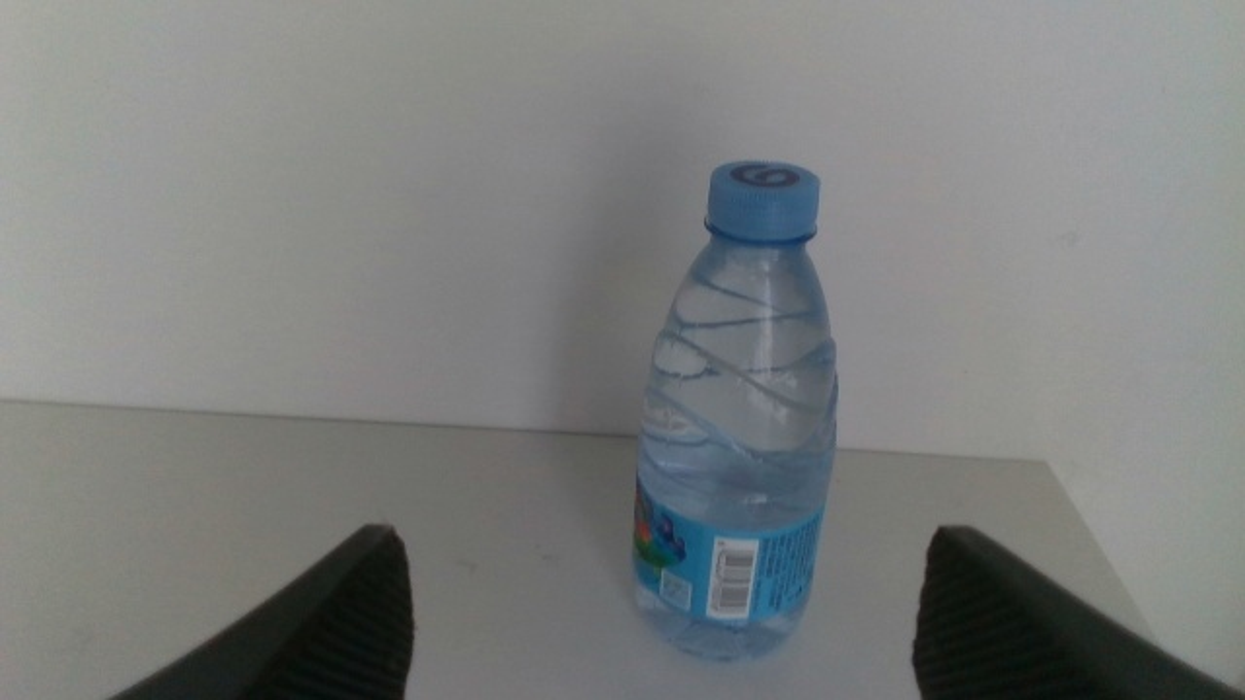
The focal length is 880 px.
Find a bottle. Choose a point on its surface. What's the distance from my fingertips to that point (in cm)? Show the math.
Where the fingertips would meet: pixel (670, 582), depth ≈ 11.9 cm
Bottle: pixel (749, 438), depth ≈ 27.4 cm
Ahead = object depth - fingertip depth = 27.4 - 11.9 = 15.5 cm
Right of the fingertips ≈ 3.3 cm
Down from the fingertips ≈ -0.4 cm
Total distance = √(ahead² + right² + down²) = √(15.5² + 3.3² + (-0.4)²) = 15.9 cm
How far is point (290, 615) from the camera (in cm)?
8.8
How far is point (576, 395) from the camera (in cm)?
43.2
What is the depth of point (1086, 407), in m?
0.425
